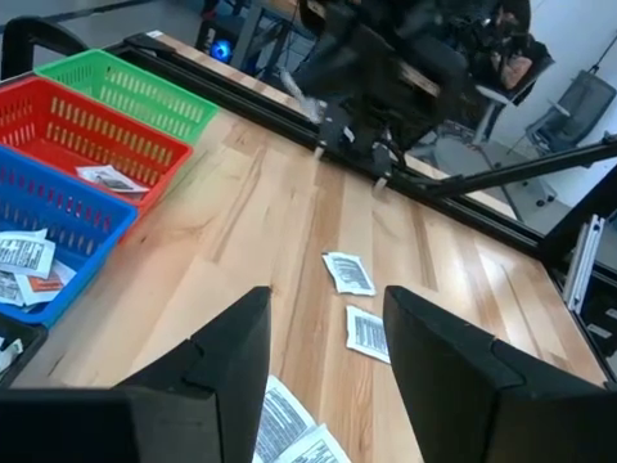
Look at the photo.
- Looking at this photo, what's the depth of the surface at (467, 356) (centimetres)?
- 6.8 centimetres
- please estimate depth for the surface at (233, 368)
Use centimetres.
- 6.4 centimetres
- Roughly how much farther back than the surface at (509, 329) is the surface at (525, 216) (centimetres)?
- 277.1 centimetres
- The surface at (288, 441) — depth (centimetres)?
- 26.6 centimetres
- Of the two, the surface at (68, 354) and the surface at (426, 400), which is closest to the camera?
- the surface at (426, 400)
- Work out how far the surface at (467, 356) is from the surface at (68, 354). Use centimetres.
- 25.4 centimetres
